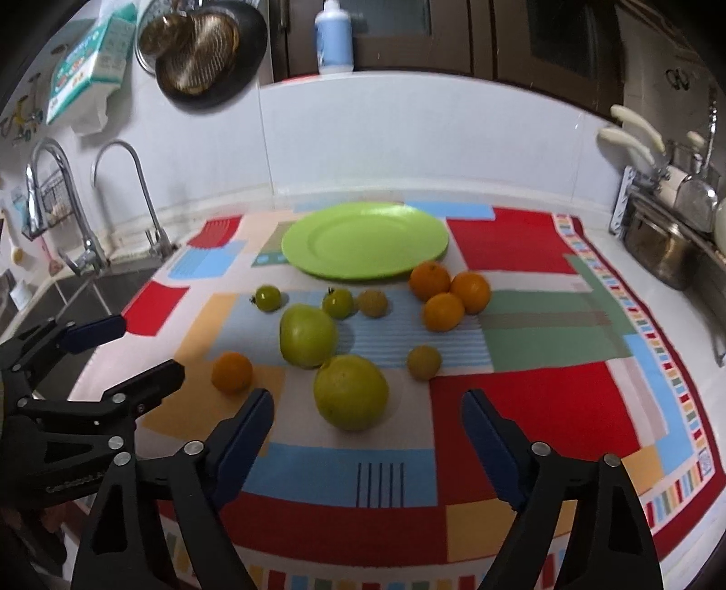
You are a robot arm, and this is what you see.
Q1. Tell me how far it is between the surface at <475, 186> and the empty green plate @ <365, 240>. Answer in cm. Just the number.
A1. 23.7

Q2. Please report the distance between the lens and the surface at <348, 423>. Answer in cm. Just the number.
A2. 15.8

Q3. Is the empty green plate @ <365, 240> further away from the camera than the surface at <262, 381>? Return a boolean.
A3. True

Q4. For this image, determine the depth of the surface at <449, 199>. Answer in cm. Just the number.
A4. 44.1

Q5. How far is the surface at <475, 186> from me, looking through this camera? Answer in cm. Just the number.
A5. 43.0

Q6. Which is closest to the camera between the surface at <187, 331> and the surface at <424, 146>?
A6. surface at <187, 331>

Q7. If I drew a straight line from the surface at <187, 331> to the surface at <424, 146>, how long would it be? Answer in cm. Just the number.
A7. 43.5

